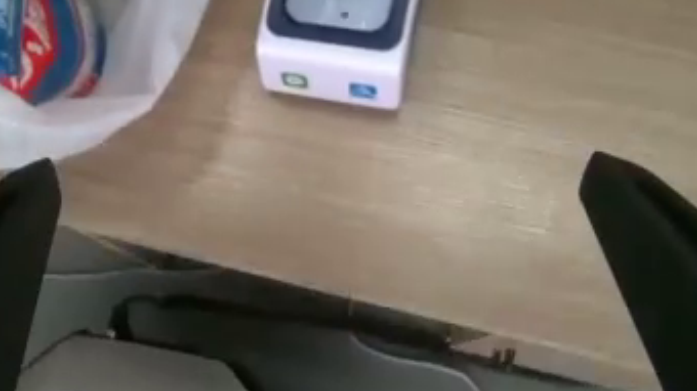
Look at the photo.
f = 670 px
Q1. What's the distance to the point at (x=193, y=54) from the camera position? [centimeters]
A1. 48 cm.

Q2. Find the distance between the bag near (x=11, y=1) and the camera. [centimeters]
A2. 33 cm.

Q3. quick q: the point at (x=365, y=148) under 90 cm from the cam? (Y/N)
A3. Y.

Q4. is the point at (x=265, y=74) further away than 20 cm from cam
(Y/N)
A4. Y.

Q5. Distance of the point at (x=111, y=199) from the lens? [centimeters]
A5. 45 cm.

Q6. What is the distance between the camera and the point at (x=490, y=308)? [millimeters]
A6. 427 mm.

